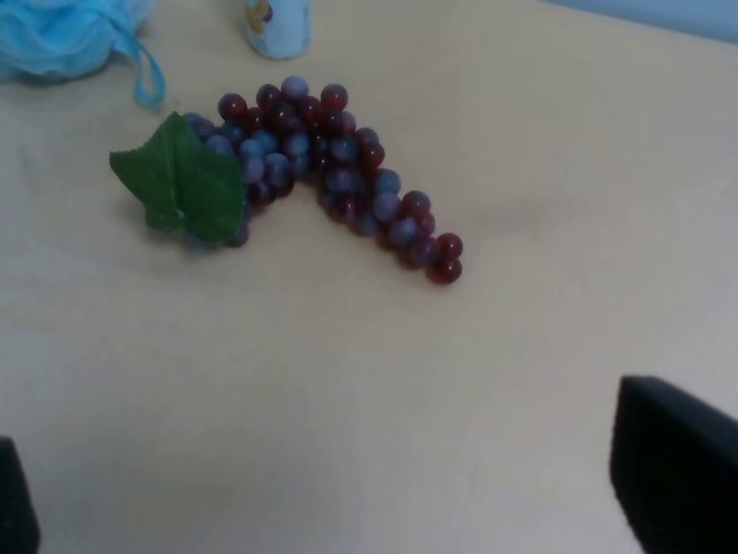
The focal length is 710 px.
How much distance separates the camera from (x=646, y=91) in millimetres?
450

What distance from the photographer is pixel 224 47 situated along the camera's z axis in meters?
0.481

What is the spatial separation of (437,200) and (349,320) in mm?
93

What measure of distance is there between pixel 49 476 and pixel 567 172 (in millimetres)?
313

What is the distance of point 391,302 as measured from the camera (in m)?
0.365

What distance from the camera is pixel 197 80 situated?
46.4cm

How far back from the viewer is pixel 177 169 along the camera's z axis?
342mm

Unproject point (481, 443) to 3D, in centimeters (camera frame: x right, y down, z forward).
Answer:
(4.8, 6.9, 32.2)

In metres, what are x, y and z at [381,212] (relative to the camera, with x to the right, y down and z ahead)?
(0.003, -0.041, 0.370)

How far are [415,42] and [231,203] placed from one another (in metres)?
0.206

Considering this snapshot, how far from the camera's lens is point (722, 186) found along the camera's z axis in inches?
15.97

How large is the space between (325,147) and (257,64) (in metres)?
0.112

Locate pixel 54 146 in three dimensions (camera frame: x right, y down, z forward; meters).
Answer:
(-0.193, -0.088, 0.431)

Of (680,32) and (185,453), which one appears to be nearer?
(185,453)

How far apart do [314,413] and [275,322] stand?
5.5 cm

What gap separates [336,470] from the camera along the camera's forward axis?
31.6 centimetres

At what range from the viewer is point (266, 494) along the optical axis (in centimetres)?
31.1

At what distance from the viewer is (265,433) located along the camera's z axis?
0.327 m

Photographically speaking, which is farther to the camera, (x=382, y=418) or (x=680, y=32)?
(x=680, y=32)

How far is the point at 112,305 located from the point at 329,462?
14.3 centimetres

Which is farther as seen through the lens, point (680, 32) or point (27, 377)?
point (680, 32)
